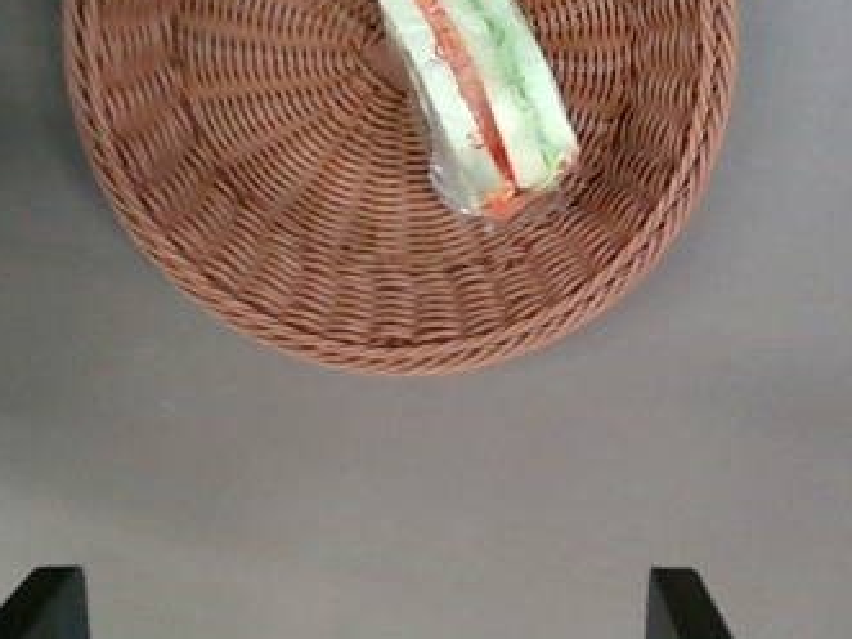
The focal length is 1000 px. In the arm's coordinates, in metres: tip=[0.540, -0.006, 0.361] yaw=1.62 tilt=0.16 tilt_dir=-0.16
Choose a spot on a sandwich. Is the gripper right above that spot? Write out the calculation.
Sandwich: at (485, 86)
Where the gripper would land: (438, 178)
Gap right in the picture ≈ 0.019 m
Gap up in the picture ≈ 0.045 m
Picture right, in the arm's axes = (cos(yaw), sin(yaw)) = (cos(1.62), sin(1.62)) = (-0.049, 0.999)
Picture up, in the arm's axes = (-sin(yaw), cos(yaw)) = (-0.999, -0.049)
Move = gap right × picture right + gap up × picture up = 0.019 × (-0.049, 0.999) + 0.045 × (-0.999, -0.049) = (-0.046, 0.017) m
Goal = tip + move = (0.540, -0.006) + (-0.046, 0.017) = (0.494, 0.011) m
Length of the move = √((-0.046)² + 0.017²) = 0.049 m
Lined up (within 0.02 m)? 0.049 ≥ 0.02, so no
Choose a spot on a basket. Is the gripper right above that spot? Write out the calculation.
Basket: at (240, 96)
Where the gripper would land: (438, 178)
Gap right in the picture ≈ -0.099 m
Gap up in the picture ≈ 0.027 m
Picture right, in the arm's axes = (cos(yaw), sin(yaw)) = (cos(1.62), sin(1.62)) = (-0.049, 0.999)
Picture up, in the arm's axes = (-sin(yaw), cos(yaw)) = (-0.999, -0.049)
Move = gap right × picture right + gap up × picture up = -0.099 × (-0.049, 0.999) + 0.027 × (-0.999, -0.049) = (-0.022, -0.100) m
Goal = tip + move = (0.540, -0.006) + (-0.022, -0.100) = (0.518, -0.106) m
Length of the move = √((-0.022)² + (-0.100)²) = 0.102 m
Lined up (within 0.02 m)? 0.102 ≥ 0.02, so no
